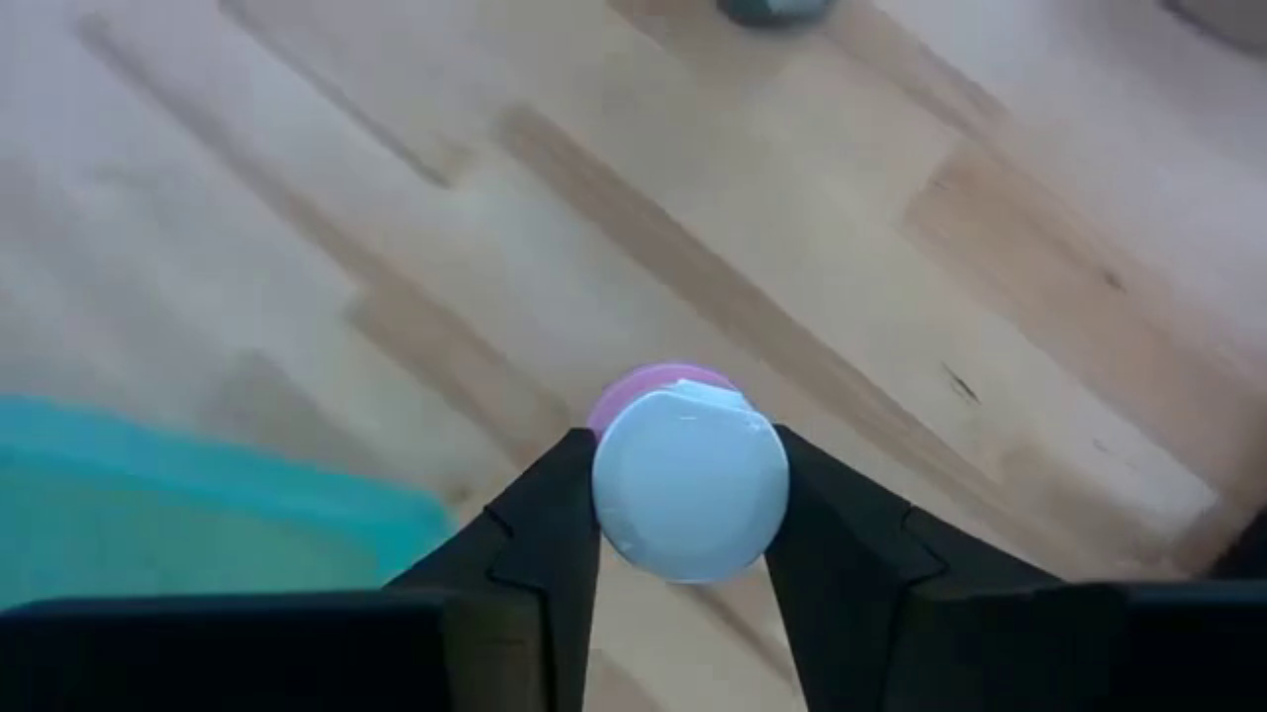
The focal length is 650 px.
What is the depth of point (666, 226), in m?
0.222
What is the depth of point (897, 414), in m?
0.216
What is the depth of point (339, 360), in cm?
23.0
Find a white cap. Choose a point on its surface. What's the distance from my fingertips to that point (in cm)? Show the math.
Where the fingertips would meet: pixel (691, 464), depth ~ 10.9 cm
White cap: pixel (693, 457), depth ~ 8.7 cm
Forward = object depth - fingertip depth = 8.7 - 10.9 = -2.2 cm
Right of the fingertips ~ -0.2 cm
Down from the fingertips ~ -0.5 cm
Total distance = sqrt(forward**2 + right**2 + down**2) = sqrt((-2.2)**2 + (-0.2)**2 + (-0.5)**2) = 2.3 cm
